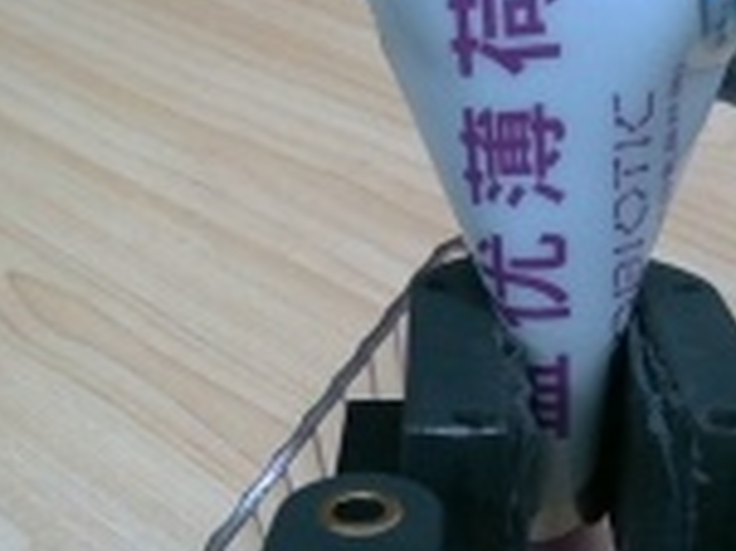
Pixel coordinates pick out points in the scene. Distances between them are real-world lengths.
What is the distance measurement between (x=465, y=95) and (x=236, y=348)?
21.0 centimetres

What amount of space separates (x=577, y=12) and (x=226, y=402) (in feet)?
0.687

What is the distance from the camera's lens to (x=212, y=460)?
26.0cm

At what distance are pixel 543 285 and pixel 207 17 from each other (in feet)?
1.073

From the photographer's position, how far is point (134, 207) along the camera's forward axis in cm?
32.3

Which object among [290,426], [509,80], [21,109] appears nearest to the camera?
[509,80]

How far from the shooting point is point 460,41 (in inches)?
3.07

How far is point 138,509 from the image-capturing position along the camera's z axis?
0.253m

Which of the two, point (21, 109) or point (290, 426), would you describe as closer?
point (290, 426)

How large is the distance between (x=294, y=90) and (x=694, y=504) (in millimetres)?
299

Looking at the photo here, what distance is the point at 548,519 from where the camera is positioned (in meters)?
0.095

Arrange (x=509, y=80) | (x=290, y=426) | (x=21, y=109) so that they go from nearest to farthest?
(x=509, y=80) < (x=290, y=426) < (x=21, y=109)

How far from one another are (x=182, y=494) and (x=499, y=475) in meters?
0.189

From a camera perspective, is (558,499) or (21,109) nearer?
(558,499)

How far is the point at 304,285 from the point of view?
0.297m

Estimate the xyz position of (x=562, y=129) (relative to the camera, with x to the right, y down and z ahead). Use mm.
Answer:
(15, -11, 80)

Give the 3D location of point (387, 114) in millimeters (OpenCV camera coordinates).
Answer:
(7, -52, 347)

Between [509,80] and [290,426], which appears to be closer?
[509,80]

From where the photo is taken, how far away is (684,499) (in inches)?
2.98

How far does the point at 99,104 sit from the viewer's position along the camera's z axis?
1.180 feet

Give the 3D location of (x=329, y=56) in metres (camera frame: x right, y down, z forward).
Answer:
(-0.012, -0.076, 0.371)

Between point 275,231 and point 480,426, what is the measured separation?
240mm

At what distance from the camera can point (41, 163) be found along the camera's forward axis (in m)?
0.340
